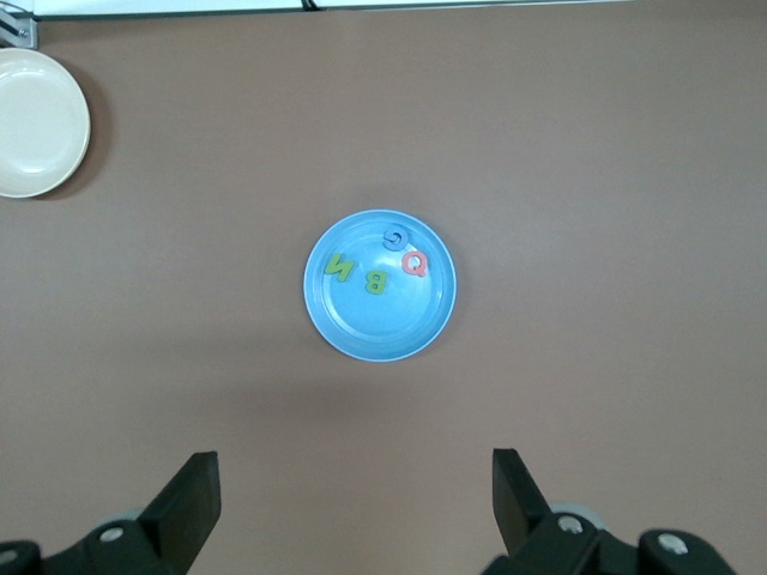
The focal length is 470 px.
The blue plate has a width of 7.8 inches.
